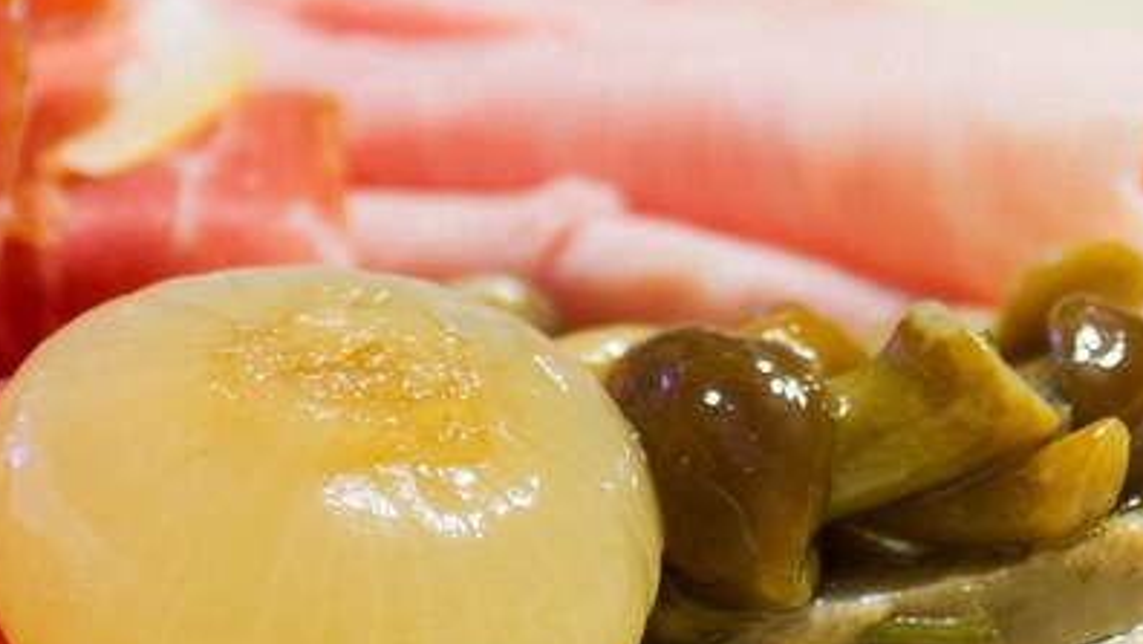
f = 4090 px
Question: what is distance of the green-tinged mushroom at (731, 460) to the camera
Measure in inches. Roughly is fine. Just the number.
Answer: 11

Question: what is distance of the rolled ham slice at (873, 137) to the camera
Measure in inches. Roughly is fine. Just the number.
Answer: 14

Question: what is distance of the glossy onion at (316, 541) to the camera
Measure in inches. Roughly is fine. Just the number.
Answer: 10

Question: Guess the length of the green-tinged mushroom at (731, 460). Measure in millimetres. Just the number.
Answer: 19

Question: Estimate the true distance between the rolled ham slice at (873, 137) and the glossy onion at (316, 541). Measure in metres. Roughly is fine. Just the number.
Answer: 0.10

